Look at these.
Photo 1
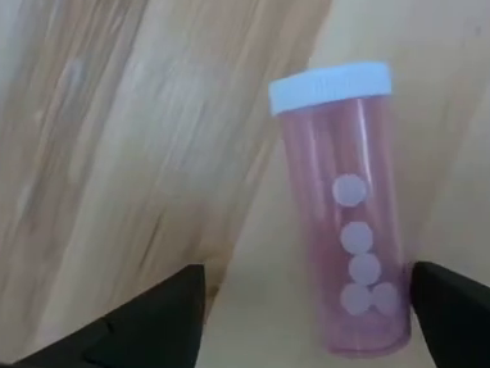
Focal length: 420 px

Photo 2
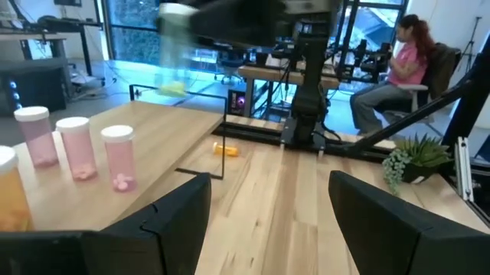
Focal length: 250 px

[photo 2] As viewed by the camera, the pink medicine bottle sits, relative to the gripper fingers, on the left.
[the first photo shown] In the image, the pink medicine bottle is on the right.
